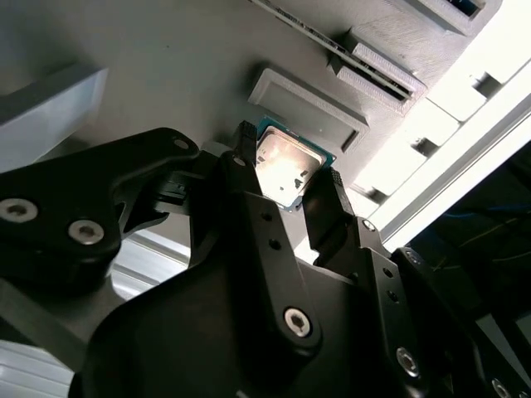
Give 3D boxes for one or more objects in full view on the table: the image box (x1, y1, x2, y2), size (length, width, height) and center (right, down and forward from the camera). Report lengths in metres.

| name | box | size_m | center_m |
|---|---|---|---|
| gray plastic slot holder | [330, 32, 427, 116] | [0.038, 0.016, 0.026] | [0.048, -0.056, 0.143] |

